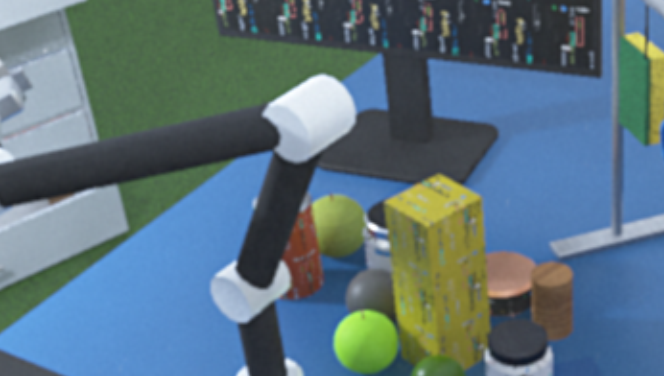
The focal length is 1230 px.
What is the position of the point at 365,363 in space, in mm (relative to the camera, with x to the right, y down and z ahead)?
(35, 181, 1260)

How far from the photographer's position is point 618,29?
1296 mm

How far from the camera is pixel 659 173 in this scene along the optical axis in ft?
5.12

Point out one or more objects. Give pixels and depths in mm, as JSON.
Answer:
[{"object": "box", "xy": [440, 271], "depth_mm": 1195}, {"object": "cylinder", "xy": [553, 300], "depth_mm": 1273}]

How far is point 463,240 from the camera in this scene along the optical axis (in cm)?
119.9

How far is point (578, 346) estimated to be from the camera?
1.29 m

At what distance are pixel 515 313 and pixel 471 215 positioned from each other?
19.7 cm

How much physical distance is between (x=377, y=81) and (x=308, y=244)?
553 millimetres

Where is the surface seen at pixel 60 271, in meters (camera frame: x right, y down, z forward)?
(-0.613, 0.190, 2.819)

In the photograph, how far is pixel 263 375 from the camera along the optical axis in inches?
48.35

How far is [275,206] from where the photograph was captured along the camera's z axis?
1.08 m

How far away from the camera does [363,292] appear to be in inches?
51.97

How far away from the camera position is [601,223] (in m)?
1.48
